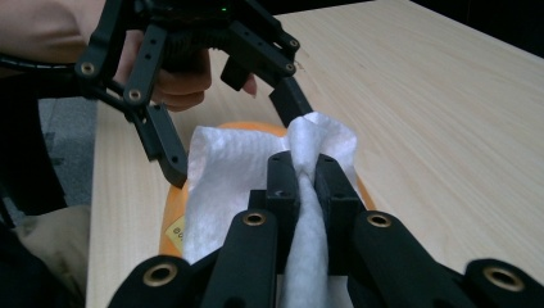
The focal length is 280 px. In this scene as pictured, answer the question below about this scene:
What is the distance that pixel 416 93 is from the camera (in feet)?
1.132

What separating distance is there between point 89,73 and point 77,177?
1.259m

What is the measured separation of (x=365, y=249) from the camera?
0.198 ft

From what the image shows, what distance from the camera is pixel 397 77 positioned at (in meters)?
0.371

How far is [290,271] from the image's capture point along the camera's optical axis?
0.067m

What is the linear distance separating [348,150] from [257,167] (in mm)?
53

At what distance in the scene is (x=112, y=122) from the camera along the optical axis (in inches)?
12.18

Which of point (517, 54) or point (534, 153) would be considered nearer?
point (534, 153)

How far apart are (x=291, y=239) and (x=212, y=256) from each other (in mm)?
22

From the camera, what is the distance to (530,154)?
0.885 ft

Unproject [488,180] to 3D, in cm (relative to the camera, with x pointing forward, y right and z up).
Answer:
(24.7, 19.3, -2.4)

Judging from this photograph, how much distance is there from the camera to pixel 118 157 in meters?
0.271

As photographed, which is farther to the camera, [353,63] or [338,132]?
[353,63]

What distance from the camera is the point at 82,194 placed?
1.093m

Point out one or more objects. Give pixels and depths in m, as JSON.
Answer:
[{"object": "white wipe", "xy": [223, 173], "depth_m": 0.105}]

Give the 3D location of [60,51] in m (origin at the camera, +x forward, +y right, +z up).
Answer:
(0.241, -0.184, 0.089)

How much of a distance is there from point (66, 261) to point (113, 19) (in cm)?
27.1
